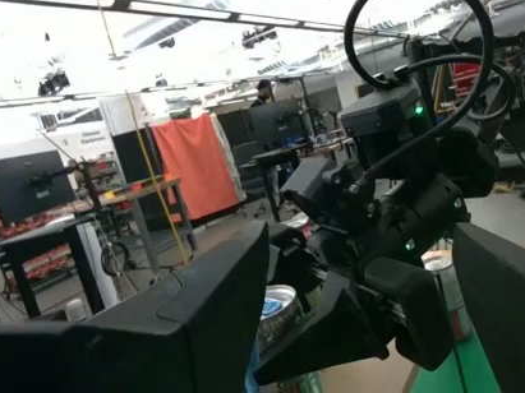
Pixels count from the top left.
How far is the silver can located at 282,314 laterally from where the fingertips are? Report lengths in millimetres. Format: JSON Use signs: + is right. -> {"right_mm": -36}
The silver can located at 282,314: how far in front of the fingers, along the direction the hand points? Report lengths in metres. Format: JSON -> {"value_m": 0.112}
